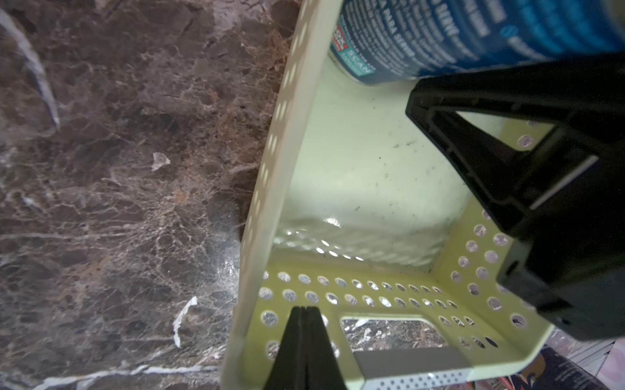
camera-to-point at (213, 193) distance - 135mm
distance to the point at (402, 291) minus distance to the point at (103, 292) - 46mm
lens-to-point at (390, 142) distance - 159mm
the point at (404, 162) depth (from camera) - 168mm
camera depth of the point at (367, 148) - 154mm
